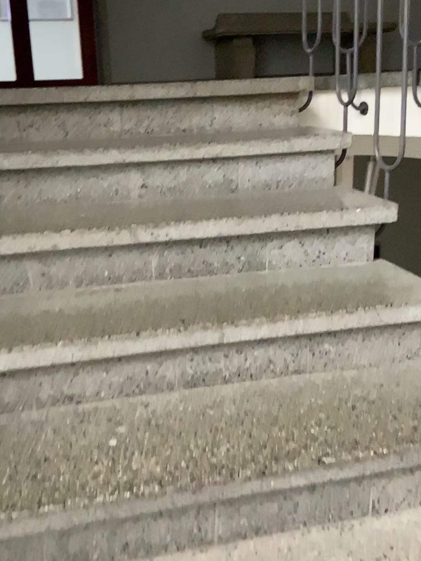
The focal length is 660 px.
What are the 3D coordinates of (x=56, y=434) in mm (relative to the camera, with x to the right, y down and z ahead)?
(-304, 305, 1305)

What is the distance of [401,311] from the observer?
4.92ft

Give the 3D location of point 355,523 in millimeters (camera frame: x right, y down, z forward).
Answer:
(274, 460, 1282)

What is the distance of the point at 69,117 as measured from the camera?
209 centimetres

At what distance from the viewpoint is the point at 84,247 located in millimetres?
1587

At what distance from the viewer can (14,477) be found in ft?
3.79

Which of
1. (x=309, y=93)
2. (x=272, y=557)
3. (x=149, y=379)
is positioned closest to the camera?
(x=272, y=557)

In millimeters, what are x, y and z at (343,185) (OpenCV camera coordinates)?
(394, -282, 1956)

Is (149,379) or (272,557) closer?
(272,557)

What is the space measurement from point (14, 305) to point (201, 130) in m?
0.93

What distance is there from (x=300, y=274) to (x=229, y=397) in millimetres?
425

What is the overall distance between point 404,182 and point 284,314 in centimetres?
51

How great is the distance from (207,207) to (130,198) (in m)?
0.22

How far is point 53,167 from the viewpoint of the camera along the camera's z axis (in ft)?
6.02

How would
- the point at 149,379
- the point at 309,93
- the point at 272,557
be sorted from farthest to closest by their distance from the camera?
the point at 309,93
the point at 149,379
the point at 272,557

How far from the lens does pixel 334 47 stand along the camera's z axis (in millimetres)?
2059

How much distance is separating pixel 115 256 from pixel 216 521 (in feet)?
2.25

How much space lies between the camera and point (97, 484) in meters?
1.14

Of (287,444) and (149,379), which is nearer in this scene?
(287,444)

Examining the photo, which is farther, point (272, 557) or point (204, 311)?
point (204, 311)

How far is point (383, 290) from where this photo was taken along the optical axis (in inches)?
62.7

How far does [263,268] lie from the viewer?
5.66 feet

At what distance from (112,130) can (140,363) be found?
0.97 metres
